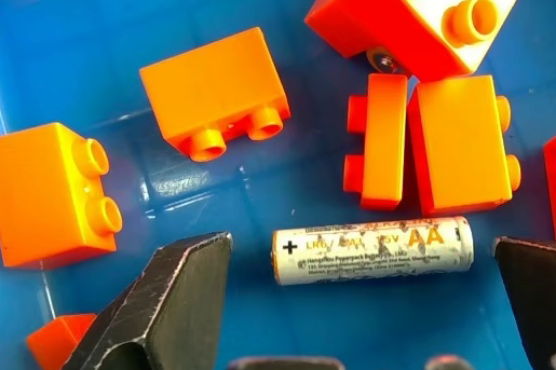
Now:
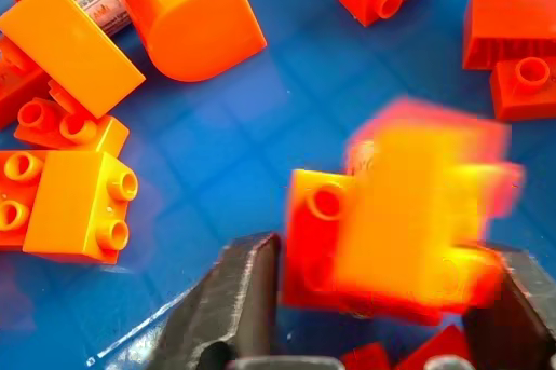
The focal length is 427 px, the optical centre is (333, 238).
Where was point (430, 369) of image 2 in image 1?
on the gripper
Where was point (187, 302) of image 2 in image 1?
on the gripper
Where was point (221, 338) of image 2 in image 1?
on the gripper
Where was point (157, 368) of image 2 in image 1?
on the gripper
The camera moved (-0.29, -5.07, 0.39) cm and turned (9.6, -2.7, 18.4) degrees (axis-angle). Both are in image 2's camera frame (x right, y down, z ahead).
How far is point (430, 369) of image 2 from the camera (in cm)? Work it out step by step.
In image 1: it moves with the camera, so can't triangulate
Depth ≈ 6.1 cm
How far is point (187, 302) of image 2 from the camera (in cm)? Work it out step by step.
In image 1: it moves with the camera, so can't triangulate
Depth ≈ 7.4 cm
